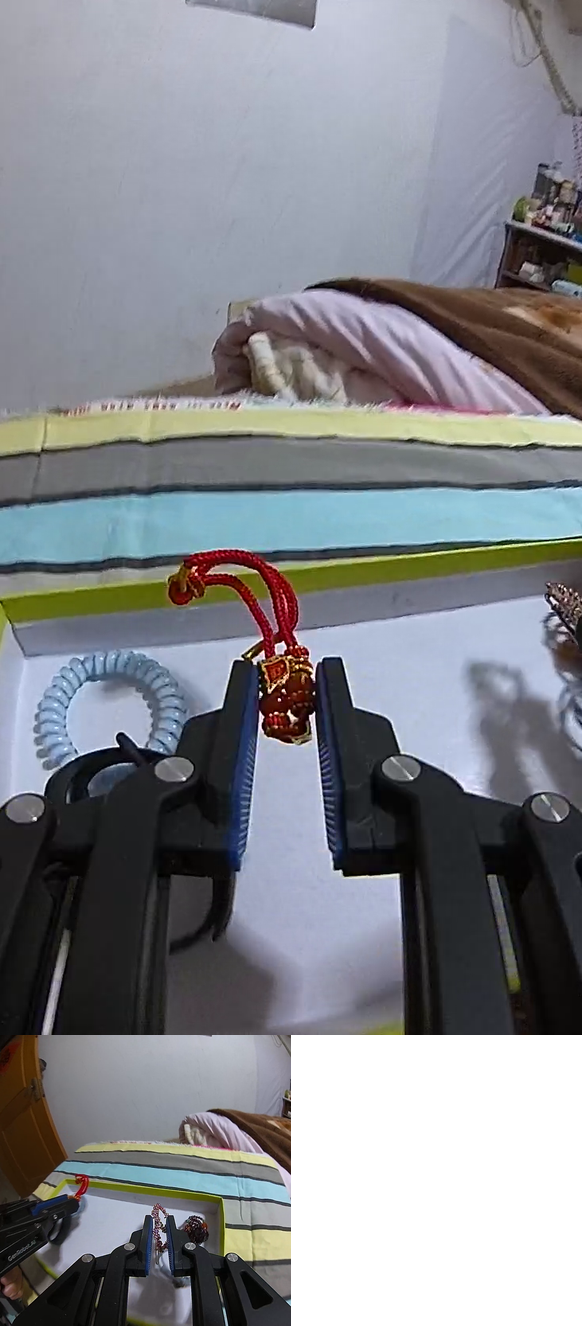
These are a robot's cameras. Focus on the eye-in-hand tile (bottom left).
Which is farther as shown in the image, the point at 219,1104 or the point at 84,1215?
the point at 219,1104

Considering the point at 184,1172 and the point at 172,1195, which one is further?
the point at 184,1172

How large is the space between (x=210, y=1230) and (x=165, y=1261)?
65 mm

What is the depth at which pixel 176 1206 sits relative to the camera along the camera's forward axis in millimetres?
179

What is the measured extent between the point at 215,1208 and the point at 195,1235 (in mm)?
45

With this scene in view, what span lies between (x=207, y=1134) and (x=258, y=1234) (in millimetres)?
438

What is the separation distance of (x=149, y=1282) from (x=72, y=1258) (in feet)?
0.36

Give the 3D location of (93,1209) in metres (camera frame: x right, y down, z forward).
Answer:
(-0.085, 0.046, 0.211)

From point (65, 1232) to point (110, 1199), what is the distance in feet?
0.32

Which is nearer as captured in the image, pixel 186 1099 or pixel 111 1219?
pixel 111 1219

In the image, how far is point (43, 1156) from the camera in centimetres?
88.4

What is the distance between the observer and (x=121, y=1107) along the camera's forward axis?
1066 mm

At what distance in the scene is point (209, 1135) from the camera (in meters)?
0.46

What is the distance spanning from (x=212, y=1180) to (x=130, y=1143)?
24.0 cm

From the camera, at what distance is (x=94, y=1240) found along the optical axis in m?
0.17

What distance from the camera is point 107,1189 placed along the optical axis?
212 mm

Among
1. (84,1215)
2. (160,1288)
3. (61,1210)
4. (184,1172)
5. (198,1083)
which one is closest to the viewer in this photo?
(160,1288)

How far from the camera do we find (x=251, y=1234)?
12.5 centimetres

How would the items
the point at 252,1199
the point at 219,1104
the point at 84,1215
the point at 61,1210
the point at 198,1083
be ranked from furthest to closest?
the point at 219,1104
the point at 198,1083
the point at 84,1215
the point at 252,1199
the point at 61,1210

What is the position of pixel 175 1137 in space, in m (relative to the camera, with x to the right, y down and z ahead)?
(0.295, -0.427, 1.292)

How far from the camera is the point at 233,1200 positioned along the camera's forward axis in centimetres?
17.4

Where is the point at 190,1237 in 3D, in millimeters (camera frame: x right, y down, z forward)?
(48, 62, 135)

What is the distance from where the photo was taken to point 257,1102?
101.3cm
